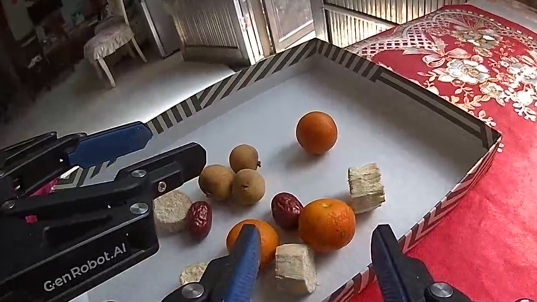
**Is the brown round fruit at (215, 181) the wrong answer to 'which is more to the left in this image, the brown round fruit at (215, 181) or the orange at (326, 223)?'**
no

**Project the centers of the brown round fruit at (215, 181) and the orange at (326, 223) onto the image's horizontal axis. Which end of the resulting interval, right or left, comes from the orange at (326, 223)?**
right

